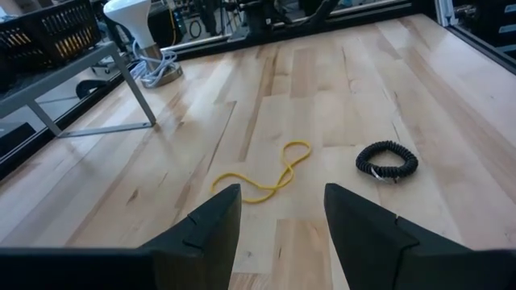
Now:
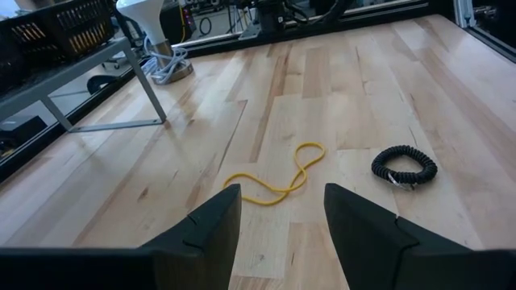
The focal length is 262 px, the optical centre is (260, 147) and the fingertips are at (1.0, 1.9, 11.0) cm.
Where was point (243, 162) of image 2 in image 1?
[231, 162]
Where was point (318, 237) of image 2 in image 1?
[305, 233]
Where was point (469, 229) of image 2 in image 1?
[448, 220]
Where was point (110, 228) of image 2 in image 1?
[101, 230]
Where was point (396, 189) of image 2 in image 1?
[379, 183]
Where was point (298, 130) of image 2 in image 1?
[285, 130]
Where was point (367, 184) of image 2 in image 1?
[351, 179]
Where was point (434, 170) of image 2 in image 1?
[415, 163]
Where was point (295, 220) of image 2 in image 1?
[282, 217]
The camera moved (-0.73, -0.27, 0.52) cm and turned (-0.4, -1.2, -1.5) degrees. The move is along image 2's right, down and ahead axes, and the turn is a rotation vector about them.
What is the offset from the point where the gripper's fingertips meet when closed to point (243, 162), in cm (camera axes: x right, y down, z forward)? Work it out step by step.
Same point in image 1: (231, 162)
Lens distortion: small
With the camera's turn undone = (231, 162) rotated by (0.4, 1.2, 1.5) degrees = (236, 159)
Disparity in x = 236 - 243 = -7 px, too small to triangulate
Estimated depth: about 30.5 cm
Right of the camera = (x - centre x) * depth / focal length = (243 - 260) * 30.5 / 262 = -2.0 cm
Down from the camera = (y - centre y) * depth / focal length = (162 - 147) * 30.5 / 262 = 1.7 cm
Offset = (right, down, depth) - fingertips = (-2.0, 1.7, 30.5) - (1.0, 1.9, 11.0) = (-3.0, -0.2, 19.5) cm
Between the fingers? no
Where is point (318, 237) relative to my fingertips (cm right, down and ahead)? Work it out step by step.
Same point in image 1: (305, 233)
Lens distortion: small
With the camera's turn undone = (305, 233) rotated by (0.4, 1.2, 1.5) degrees = (308, 233)
Disparity in x = 308 - 318 = -10 px
Pixels from centre = 308 - 260 = 48 px
Depth = (focal length * move right - pixels from centre * move ahead) / disparity = (262 * (-0.73) - 48 * 0.52) / (-10) = (-191.26 - 24.96) / (-10) = -216.22 / (-10) = 21.6 cm
Right of the camera = (x - centre x) * depth / focal length = (318 - 260) * 21.6 / 262 = 4.8 cm
Down from the camera = (y - centre y) * depth / focal length = (237 - 147) * 21.6 / 262 = 7.4 cm
Offset = (right, down, depth) - fingertips = (4.8, 7.4, 21.6) - (1.0, 1.9, 11.0) = (3.8, 5.5, 10.6) cm
Between the fingers? no
